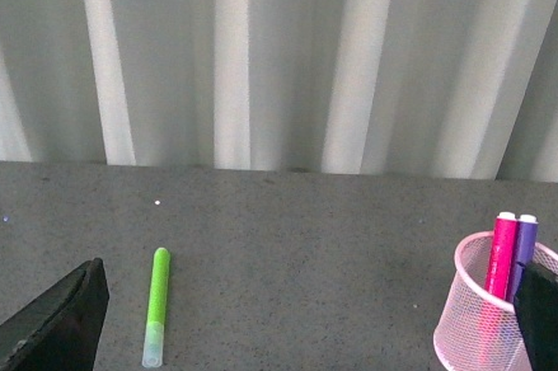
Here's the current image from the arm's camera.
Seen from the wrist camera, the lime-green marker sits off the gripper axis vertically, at 257 mm down.
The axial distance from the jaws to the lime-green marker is 254 mm.
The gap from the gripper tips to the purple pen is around 312 mm.
